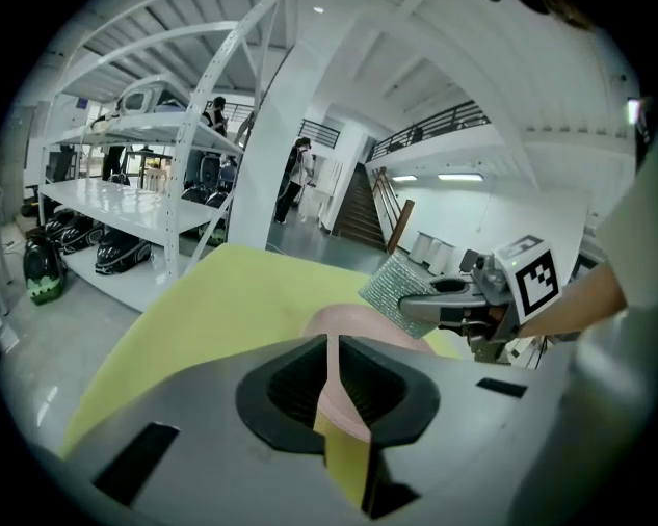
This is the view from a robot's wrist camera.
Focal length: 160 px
Determine the additional camera distance of the plate seen at (356, 320) over the table seen at (206, 309). I need it in cm. No need to be exact. Tell me briefly.
8 cm more distance.

The scrubber seen at (397, 293) is how far from the camera? I need it in cm. No need to be exact. Tell me briefly.
Looks like 19 cm.

What's farther from the viewpoint: the spot at (194, 220) or the spot at (443, 282)? Answer in a sentence.
The more distant is the spot at (194, 220).

The spot at (233, 319) and the spot at (438, 254): which one is nearer to the camera? Tell me briefly.
The spot at (233, 319).

